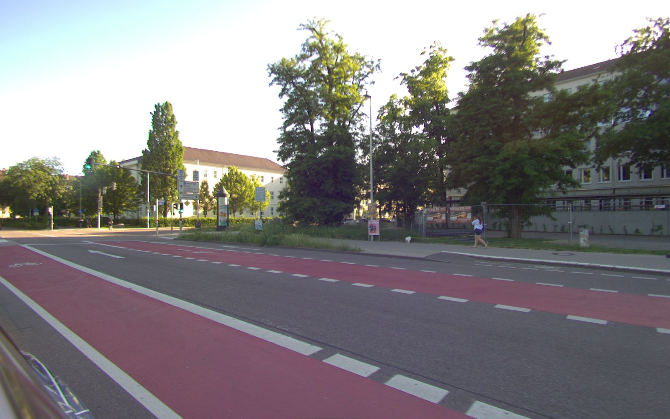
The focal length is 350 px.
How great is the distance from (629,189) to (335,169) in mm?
33161

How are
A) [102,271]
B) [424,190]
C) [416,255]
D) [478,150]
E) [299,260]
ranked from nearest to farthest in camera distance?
[102,271] → [299,260] → [416,255] → [424,190] → [478,150]

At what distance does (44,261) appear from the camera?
12.0m

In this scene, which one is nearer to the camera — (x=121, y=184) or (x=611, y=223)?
(x=611, y=223)

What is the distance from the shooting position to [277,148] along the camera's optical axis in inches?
1313

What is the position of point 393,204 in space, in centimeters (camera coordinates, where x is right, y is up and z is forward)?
(428, 23, 2342)

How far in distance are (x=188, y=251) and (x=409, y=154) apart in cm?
1604

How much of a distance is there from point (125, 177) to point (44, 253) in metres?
51.9

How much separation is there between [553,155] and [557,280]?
14465 mm

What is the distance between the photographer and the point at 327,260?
12.8 meters

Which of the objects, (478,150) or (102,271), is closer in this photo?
(102,271)

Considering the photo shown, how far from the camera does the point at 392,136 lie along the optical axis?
2338 cm

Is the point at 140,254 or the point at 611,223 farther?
the point at 611,223

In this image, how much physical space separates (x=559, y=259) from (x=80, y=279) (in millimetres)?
14733

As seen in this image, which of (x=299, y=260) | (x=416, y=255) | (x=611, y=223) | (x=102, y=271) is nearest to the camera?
(x=102, y=271)

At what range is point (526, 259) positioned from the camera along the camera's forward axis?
12.8 metres

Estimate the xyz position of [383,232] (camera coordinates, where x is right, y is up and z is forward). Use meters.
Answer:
(3.36, -1.48, 21.91)

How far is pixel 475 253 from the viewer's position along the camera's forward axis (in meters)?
14.5

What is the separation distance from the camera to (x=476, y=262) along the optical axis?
12.9 meters

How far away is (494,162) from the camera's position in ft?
73.5

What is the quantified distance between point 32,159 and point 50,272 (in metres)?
62.4

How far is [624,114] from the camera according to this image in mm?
30763

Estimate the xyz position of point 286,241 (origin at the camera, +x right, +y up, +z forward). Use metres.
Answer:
(-2.39, -1.76, 19.25)
